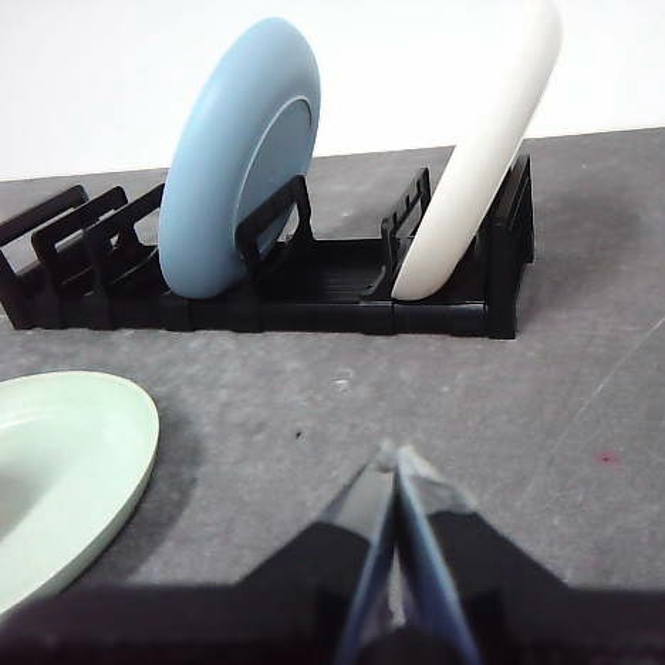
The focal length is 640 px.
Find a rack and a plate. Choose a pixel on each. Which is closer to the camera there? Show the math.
Rack: pixel (94, 277), depth ≈ 50.4 cm
Plate: pixel (249, 135), depth ≈ 36.9 cm
Comparison: 36.9 < 50.4
Closer: plate
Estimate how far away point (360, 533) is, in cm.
9.3
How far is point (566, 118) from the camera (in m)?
0.711
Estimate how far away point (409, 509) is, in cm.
10.3
